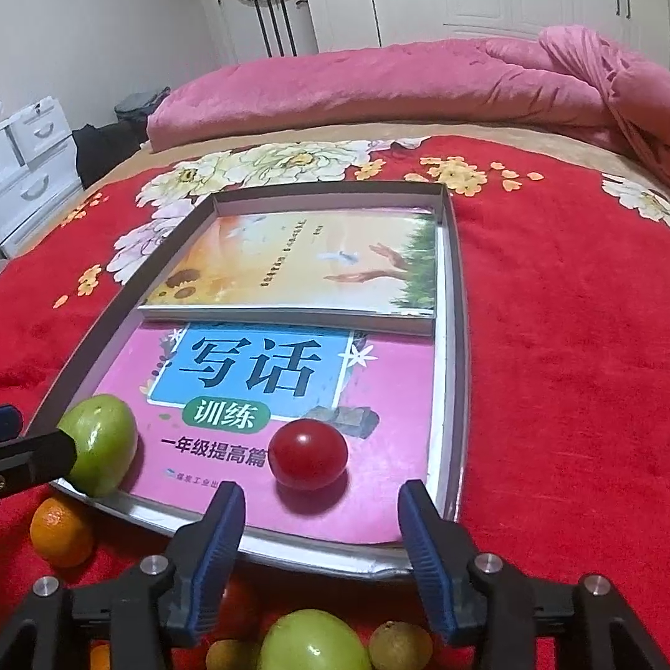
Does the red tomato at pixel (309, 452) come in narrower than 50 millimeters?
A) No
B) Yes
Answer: B
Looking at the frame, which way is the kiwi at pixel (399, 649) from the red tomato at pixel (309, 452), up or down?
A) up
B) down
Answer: B
